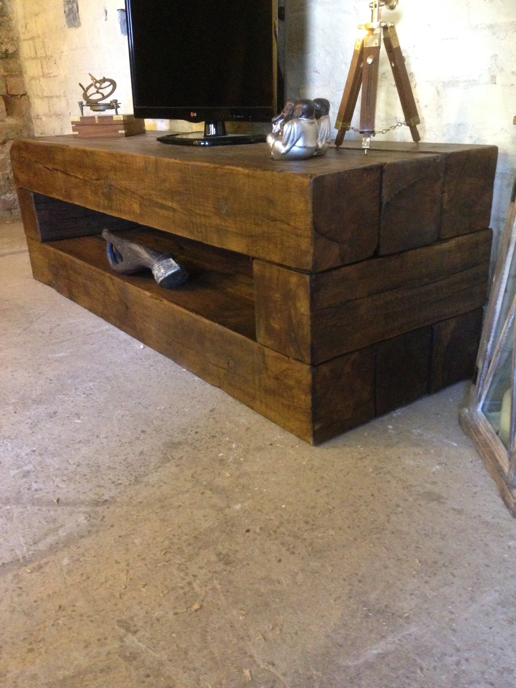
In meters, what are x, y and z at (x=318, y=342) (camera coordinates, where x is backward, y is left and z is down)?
(-1.27, -0.13, 0.00)

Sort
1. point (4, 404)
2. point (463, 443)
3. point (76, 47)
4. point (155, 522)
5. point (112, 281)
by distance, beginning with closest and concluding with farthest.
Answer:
point (155, 522), point (463, 443), point (4, 404), point (112, 281), point (76, 47)

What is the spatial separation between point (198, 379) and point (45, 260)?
117cm

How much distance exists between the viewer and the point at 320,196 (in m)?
1.15

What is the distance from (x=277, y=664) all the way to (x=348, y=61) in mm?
1704

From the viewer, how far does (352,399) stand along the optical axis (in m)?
1.38

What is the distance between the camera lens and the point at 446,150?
1.39 metres

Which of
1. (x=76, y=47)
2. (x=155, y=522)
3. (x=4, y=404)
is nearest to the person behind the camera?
(x=155, y=522)

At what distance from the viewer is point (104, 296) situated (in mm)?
2104

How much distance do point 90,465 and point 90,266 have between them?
38.8 inches

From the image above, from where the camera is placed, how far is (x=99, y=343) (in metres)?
1.98

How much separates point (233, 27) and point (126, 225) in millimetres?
1029

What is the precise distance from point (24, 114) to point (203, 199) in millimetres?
3404

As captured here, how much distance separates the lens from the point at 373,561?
101cm

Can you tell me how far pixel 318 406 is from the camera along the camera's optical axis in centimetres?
132

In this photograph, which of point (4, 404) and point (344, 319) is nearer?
point (344, 319)

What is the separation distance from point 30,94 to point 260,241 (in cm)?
358

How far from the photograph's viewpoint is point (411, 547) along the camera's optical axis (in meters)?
1.04

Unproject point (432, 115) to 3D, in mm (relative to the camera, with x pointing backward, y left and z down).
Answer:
(-1695, -488, -640)

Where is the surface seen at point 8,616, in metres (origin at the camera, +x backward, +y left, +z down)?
(-0.94, 0.39, 0.42)

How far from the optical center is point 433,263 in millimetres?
1402

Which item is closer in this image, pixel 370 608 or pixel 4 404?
pixel 370 608

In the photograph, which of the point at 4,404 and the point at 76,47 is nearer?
the point at 4,404
